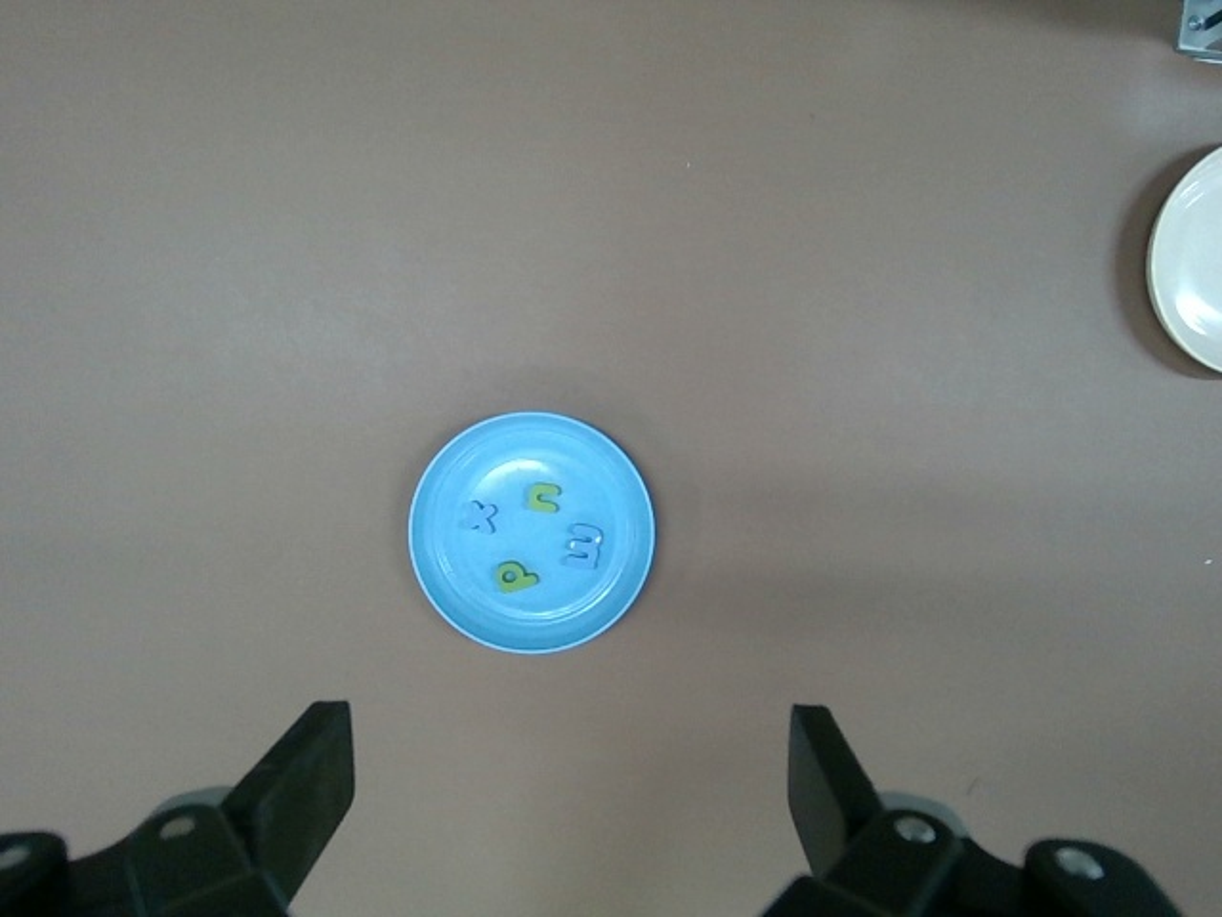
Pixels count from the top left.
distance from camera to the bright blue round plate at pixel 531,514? I'd estimate 62.2 cm.
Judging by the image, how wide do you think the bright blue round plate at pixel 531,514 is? That'd be about 20.1 cm.
